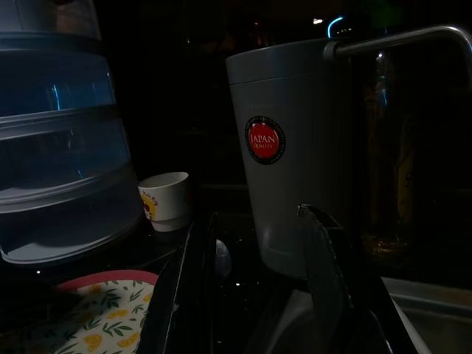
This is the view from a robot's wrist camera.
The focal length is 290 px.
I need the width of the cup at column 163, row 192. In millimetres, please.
74

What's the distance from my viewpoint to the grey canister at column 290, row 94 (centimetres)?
26.5

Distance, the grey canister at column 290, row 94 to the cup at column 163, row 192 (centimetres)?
26.7

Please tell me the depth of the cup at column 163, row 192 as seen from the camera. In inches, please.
17.7

